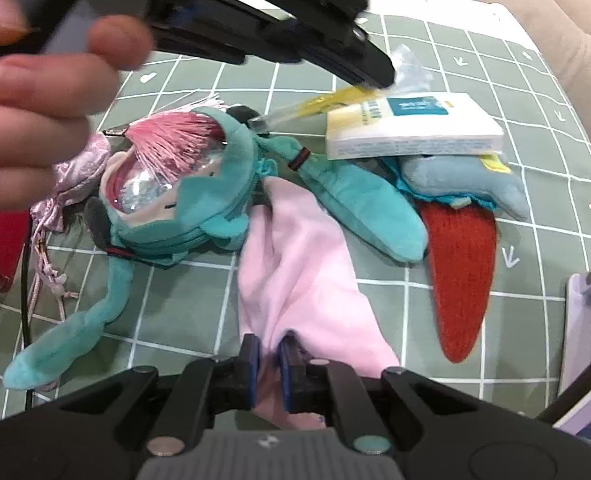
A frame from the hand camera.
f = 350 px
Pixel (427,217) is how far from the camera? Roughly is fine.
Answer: About 18cm
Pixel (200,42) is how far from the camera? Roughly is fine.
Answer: About 13cm
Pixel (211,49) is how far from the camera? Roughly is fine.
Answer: About 13cm
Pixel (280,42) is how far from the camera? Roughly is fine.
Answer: About 13cm
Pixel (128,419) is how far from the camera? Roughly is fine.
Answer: About 7cm
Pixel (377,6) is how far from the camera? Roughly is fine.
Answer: About 31cm
